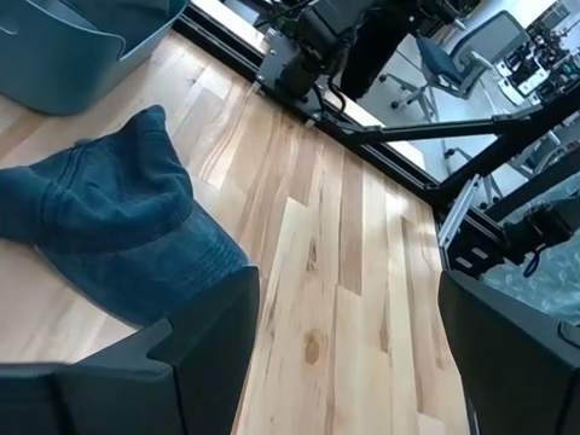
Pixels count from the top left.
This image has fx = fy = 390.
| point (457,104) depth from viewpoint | 3.508 m. |
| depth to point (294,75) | 0.640 m. |
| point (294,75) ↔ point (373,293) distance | 0.369 m. |
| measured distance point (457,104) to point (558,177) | 1.370 m. |
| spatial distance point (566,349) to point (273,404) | 0.340 m. |
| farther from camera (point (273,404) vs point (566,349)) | Point (273,404). |
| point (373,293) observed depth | 0.528 m. |
